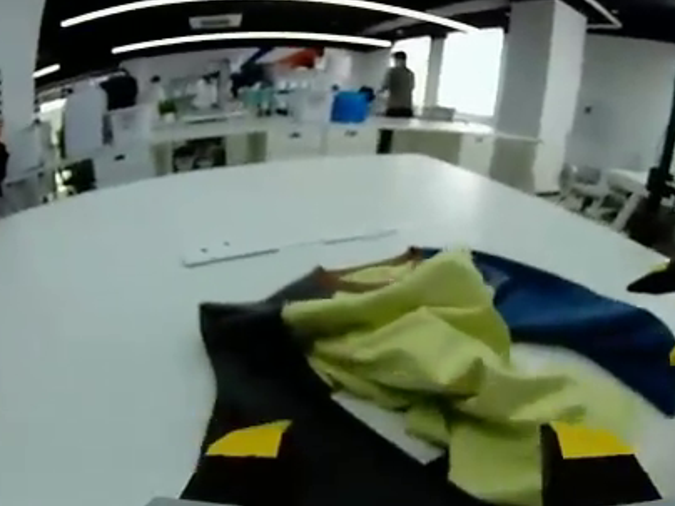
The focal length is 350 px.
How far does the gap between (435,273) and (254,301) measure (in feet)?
0.61

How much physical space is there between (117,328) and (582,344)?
43.6cm

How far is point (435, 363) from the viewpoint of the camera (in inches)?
7.30

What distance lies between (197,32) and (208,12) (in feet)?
1.80

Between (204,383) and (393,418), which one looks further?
(204,383)

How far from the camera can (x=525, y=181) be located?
3.49 m

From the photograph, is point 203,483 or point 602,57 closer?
point 203,483

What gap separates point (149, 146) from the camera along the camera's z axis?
204.9 cm

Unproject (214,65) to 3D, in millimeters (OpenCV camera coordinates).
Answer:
(-2258, -3159, 5239)

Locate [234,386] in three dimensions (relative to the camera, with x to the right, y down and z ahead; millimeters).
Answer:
(-76, 91, 232)

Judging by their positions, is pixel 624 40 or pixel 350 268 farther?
pixel 624 40

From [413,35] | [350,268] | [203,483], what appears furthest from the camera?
[413,35]

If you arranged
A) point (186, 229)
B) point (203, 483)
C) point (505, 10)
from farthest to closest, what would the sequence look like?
point (505, 10)
point (186, 229)
point (203, 483)

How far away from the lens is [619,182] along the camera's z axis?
1599 mm

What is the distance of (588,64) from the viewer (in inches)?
128.00

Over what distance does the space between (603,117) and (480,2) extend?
224.1 centimetres

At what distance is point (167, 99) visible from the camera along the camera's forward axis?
5.12 meters

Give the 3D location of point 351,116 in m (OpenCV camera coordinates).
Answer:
(0.068, -0.987, 2.440)

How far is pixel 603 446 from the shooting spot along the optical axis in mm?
70

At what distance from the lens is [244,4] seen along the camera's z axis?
13.733 feet

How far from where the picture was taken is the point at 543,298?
0.32 m

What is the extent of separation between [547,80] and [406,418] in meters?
4.14

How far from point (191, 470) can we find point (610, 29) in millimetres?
5247
